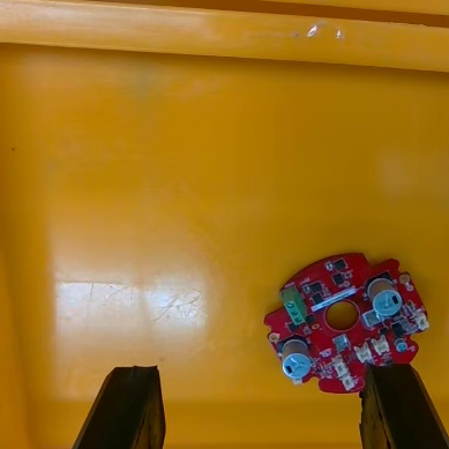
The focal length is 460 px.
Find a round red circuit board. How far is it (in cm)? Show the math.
Position in the image: (330, 344)
Opposite edges: (278, 357), (415, 288)
Apparent size = √((415 - 278)² + (357 - 288)²) = 153 px
Physical size ≈ 8.9 cm
Distance = focal length · physical size / apparent size = 460 · 8.9 / 153 = 26.8 cm
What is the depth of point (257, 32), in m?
0.151
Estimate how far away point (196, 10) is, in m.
0.147
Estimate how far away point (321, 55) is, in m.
0.155
